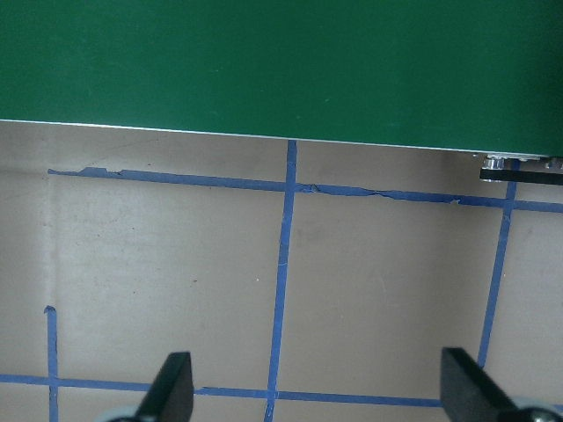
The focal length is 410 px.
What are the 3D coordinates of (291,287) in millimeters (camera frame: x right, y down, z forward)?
(9, 85, 453)

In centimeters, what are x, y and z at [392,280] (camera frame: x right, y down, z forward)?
(12.1, 7.8, 45.5)

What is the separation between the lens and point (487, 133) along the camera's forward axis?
35.6cm

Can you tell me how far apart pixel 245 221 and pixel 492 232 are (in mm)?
270

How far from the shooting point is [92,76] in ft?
1.117

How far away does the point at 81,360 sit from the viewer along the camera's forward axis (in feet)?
1.509

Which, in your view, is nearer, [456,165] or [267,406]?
[456,165]

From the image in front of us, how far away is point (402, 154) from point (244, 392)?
32.2cm

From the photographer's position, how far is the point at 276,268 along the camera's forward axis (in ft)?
1.471

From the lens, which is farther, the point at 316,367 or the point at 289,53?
the point at 316,367

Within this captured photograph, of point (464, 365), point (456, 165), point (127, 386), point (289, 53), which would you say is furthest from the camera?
point (127, 386)

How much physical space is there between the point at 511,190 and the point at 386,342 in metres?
0.217

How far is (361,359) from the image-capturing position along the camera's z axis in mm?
469

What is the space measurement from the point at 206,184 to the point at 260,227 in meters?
0.074

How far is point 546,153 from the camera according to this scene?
35.8 cm

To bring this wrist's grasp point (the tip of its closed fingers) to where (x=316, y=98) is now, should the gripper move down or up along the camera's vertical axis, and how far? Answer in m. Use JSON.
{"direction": "up", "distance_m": 0.153}

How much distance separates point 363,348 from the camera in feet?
1.533

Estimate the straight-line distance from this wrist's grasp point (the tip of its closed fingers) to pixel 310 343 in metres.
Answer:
0.318

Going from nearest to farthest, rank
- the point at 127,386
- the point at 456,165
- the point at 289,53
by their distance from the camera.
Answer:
the point at 289,53
the point at 456,165
the point at 127,386

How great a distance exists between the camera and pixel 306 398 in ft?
1.561

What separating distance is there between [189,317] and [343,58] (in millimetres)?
312

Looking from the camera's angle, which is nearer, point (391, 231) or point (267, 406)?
point (391, 231)

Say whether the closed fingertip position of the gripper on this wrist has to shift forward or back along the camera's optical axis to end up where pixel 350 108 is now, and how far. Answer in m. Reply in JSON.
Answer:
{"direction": "forward", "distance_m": 0.189}

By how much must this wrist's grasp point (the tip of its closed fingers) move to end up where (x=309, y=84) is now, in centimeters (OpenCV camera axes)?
(1.0, -16.5, 18.6)

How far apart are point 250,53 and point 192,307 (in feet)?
0.897

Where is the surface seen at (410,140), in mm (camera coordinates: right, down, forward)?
(110, -61, 354)

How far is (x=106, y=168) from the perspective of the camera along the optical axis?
42.5 cm
